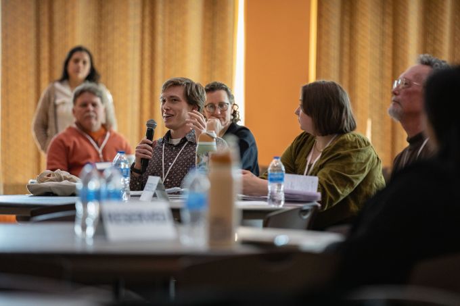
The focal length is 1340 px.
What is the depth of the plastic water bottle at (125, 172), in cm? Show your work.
Edges: (116, 154), (130, 197)
Actual span ≈ 25.6 cm
Span in the image = √((130 − 116)² + (197 − 154)²) = 45 px
Depth = focal length × actual span / span in the image = 1340 × 25.6 / 45 = 762.3 cm
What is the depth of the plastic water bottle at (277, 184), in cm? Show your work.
Edges: (276, 156), (276, 205)
Actual span ≈ 24.1 cm
Span in the image = 205 − 156 = 49 px
Depth = focal length × actual span / span in the image = 1340 × 24.1 / 49 = 659.1 cm
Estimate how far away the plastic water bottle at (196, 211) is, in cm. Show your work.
Edges: (196, 167), (193, 245)
Actual span ≈ 21.7 cm
Span in the image = √((196 − 193)² + (245 − 167)²) = 78 px
Depth = focal length × actual span / span in the image = 1340 × 21.7 / 78 = 372.8 cm
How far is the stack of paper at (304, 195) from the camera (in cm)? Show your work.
Edges: (284, 195), (321, 197)
Actual span ≈ 18.0 cm
Span in the image = √((321 − 284)² + (197 − 195)²) = 37 px
Depth = focal length × actual span / span in the image = 1340 × 18.0 / 37 = 651.9 cm
